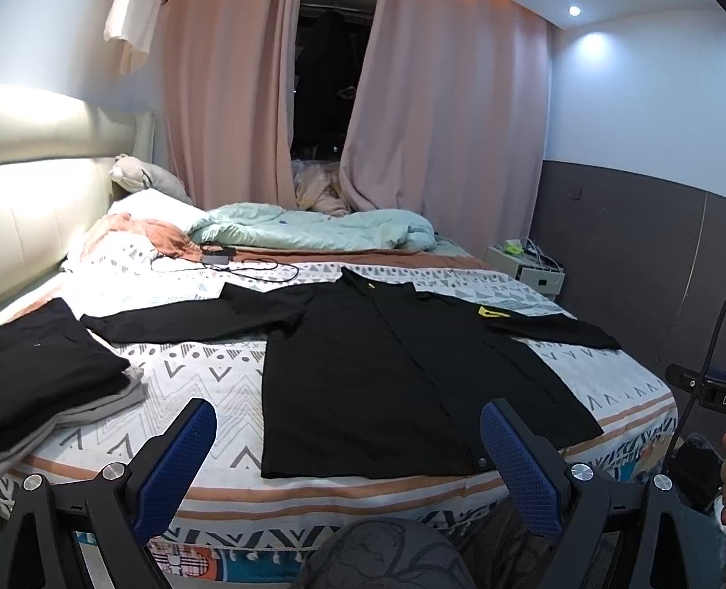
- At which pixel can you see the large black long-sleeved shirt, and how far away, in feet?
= (387, 384), 1.7 ft
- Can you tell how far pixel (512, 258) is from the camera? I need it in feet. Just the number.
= 6.2
